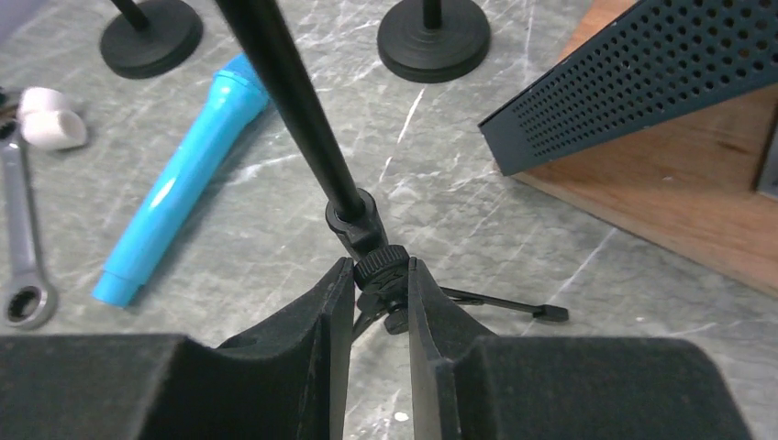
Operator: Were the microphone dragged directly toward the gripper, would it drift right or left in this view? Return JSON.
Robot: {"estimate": "right"}
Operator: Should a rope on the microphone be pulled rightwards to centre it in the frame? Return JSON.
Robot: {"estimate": "yes"}
